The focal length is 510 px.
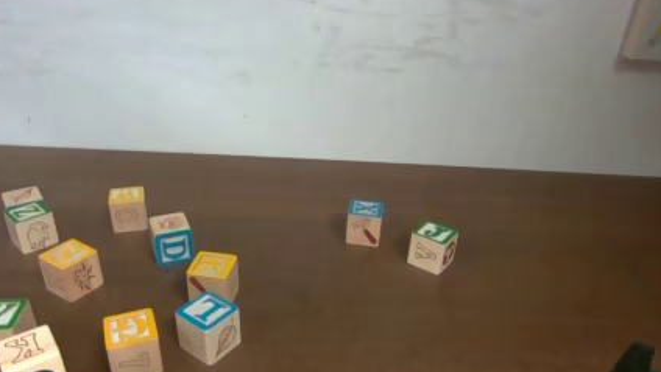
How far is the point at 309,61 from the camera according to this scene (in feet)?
1.938

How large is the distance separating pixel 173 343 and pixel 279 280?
0.338ft

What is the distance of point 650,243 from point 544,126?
18.8cm

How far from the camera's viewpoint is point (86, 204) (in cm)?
50.7

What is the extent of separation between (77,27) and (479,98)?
0.470 metres

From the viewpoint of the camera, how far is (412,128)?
628 millimetres

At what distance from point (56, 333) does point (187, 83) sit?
34.6 cm

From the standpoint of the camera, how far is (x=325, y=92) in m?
0.607

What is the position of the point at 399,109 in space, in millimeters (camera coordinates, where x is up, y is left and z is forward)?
(91, -83, 618)

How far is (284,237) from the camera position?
472 millimetres

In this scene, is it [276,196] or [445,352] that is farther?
[276,196]

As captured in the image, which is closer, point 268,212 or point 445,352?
point 445,352

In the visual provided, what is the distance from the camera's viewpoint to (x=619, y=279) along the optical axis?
1.451 feet

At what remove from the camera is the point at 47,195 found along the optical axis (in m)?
0.519

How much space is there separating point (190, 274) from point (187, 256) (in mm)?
67

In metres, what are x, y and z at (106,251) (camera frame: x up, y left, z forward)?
(-0.057, 0.196, 0.433)

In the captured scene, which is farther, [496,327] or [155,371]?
[496,327]

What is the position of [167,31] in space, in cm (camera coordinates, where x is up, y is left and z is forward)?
(17.3, 18.4, 57.4)

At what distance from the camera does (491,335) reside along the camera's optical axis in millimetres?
365

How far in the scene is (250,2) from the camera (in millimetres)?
561

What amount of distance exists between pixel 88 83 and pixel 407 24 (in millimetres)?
379

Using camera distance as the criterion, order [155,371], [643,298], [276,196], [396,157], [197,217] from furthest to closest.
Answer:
[396,157], [276,196], [197,217], [643,298], [155,371]

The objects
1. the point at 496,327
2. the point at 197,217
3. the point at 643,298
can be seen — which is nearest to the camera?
the point at 496,327
